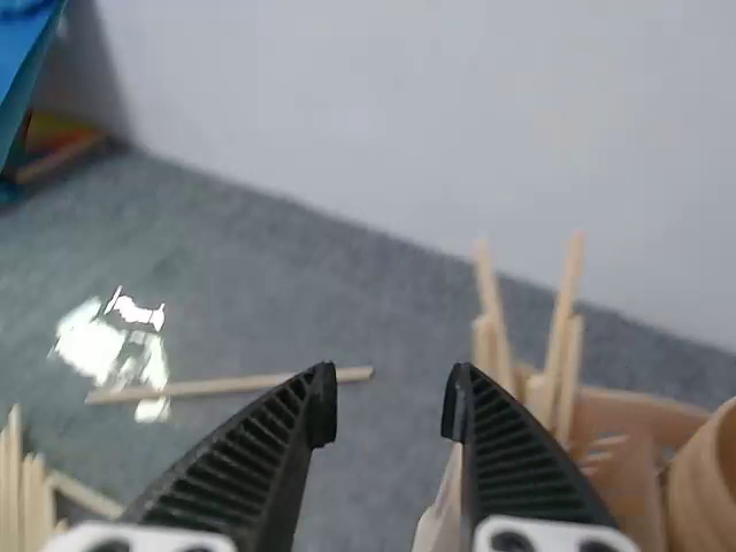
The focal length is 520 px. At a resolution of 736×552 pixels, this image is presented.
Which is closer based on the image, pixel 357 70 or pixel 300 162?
pixel 357 70

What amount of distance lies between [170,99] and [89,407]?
0.299 meters

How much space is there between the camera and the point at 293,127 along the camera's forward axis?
0.459 metres

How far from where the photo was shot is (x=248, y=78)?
1.467ft

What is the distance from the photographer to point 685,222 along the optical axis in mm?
360

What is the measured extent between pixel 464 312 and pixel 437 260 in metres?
0.058

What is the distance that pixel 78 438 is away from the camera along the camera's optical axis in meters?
0.332

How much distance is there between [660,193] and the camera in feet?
1.168

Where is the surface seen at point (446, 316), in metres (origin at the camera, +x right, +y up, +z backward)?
(0.068, -0.037, -0.411)

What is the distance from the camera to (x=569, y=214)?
39.5 cm

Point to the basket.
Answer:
[600, 435]

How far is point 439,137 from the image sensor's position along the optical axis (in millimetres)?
403

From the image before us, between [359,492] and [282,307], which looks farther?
[282,307]

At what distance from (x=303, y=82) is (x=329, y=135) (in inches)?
1.87

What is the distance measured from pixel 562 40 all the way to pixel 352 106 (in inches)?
6.39

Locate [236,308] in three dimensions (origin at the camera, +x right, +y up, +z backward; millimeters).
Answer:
(-97, -31, -408)

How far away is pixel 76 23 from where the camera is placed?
49.4cm

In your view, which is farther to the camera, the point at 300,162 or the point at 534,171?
the point at 300,162
